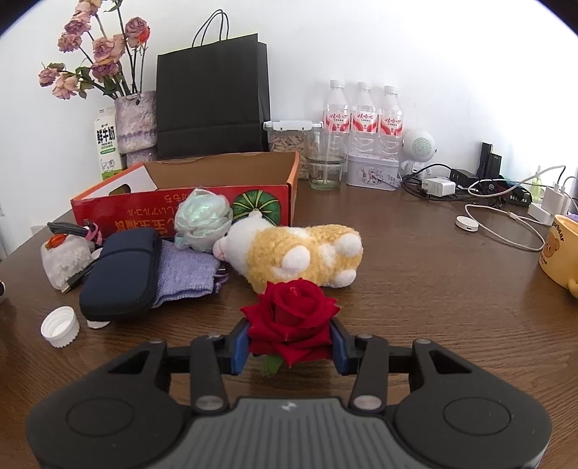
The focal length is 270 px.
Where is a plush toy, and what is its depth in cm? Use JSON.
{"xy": [324, 254], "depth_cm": 20.7}
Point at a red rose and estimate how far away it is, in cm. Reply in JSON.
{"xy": [292, 315], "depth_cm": 11.9}
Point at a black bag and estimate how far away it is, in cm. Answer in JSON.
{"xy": [119, 289], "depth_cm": 18.0}
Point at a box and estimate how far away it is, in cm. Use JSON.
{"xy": [145, 194], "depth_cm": 27.9}
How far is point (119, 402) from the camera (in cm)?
4.8
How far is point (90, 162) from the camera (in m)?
0.666
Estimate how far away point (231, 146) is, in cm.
52.0
